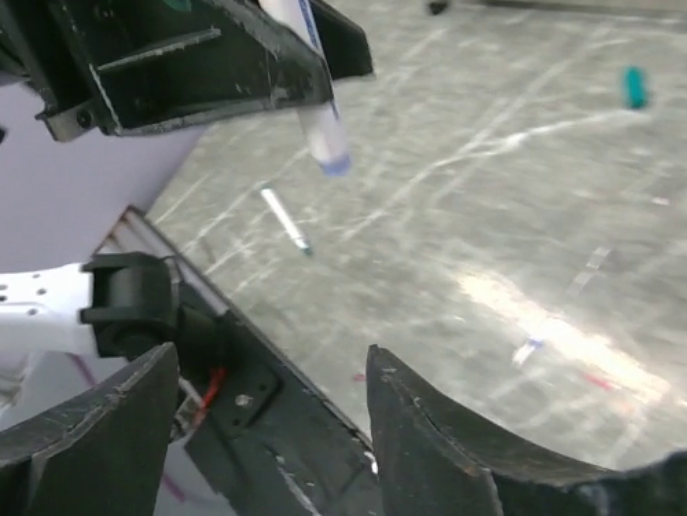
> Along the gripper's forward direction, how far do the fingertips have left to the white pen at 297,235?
about 0.308m
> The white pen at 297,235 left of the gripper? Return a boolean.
false
